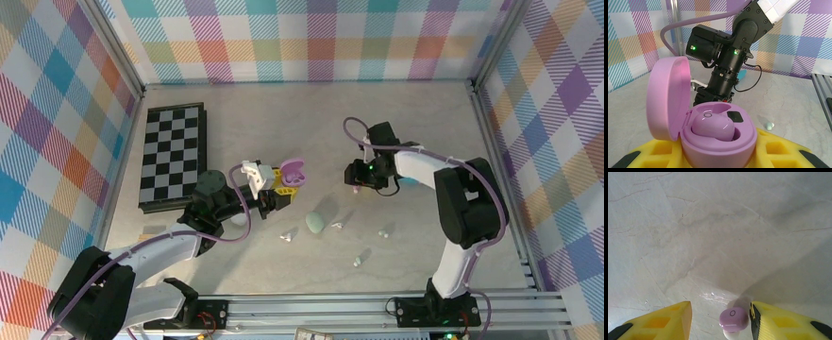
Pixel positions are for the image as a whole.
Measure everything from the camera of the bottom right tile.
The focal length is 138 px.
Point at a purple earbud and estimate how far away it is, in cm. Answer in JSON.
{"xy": [733, 318], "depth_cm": 9.4}
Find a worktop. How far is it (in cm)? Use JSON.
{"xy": [713, 224], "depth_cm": 9.8}
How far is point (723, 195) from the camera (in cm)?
9.1
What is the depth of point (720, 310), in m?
0.110
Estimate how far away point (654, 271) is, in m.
0.134
